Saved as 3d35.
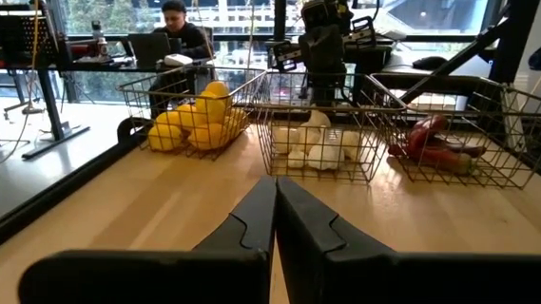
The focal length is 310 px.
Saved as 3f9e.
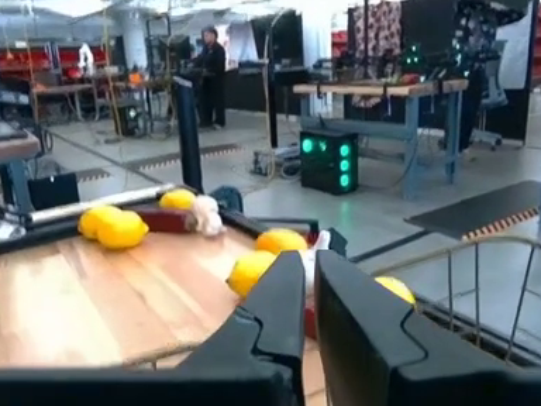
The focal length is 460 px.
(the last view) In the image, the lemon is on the left.
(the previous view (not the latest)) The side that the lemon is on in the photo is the left.
